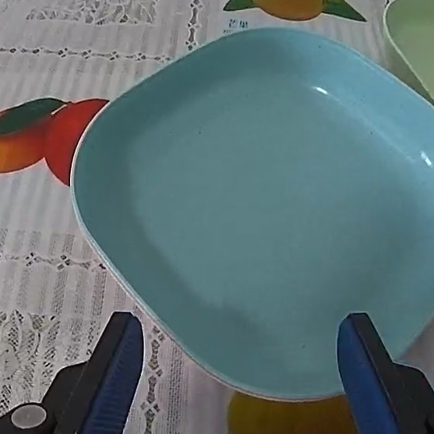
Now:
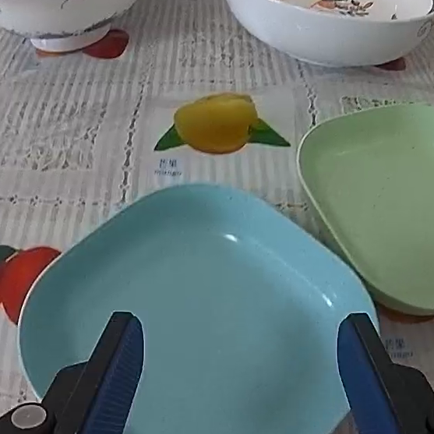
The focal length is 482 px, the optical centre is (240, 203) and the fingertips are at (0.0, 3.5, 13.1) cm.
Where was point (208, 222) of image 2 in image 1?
[289, 71]
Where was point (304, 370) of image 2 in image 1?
[400, 238]
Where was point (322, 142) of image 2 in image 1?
[401, 17]
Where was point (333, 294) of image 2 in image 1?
out of view
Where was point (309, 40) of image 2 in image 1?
out of view
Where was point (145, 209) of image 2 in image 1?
[215, 55]
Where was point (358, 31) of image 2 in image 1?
out of view
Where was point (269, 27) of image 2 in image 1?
out of view
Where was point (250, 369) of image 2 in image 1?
[340, 234]
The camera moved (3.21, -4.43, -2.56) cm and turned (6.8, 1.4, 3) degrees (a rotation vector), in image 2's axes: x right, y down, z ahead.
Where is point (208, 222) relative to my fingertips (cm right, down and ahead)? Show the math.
In image 1: (289, 71)
Lens distortion: small
Without the rotation = (289, 71) rotated by (-6.8, -1.4, -3) degrees = (271, 129)
Shift in y = 129 - 222 = -93 px
Pixels from centre = 129 - 203 = -74 px
Depth = (focal length × move down - pixels from centre × move ahead) / shift = (482 × (-4.43) - (-74) × (-2.56)) / (-93) = (-2135.26 - 189.44) / (-93) = -2324.7 / (-93) = 25.0 cm
Right of the camera = (x - centre x) × depth / focal length = (208 - 240) × 25.0 / 482 = -1.7 cm
Down from the camera = (y - centre y) × depth / focal length = (222 - 203) × 25.0 / 482 = 1.0 cm
From the fingertips = (right, down, depth) - fingertips = (-1.7, 1.0, 25.0) - (0.0, 3.5, 13.1) = (-1.7, -2.5, 11.9) cm
Between the fingers? no
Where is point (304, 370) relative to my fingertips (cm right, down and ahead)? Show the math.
In image 1: (400, 238)
Lens distortion: significant, but it mostly cancels in the depth
Without the rotation = (400, 238) rotated by (-6.8, -1.4, -3) degrees = (392, 288)
Shift in x = 392 - 304 = 88 px
Pixels from centre = 392 - 240 = 152 px
Depth = (focal length × move right - pixels from centre × move ahead) / shift = (482 × 3.21 - 152 × (-2.56)) / 88 = (1547.22 - (-389.12)) / 88 = 1936.34 / 88 = 22.0 cm
Right of the camera ≈ 3.1 cm
Down from the camera ≈ 8.0 cm
From the fingertips = (right, down, depth) - fingertips = (3.1, 8.0, 22.0) - (0.0, 3.5, 13.1) = (3.1, 4.5, 8.9) cm
Between the fingers? no
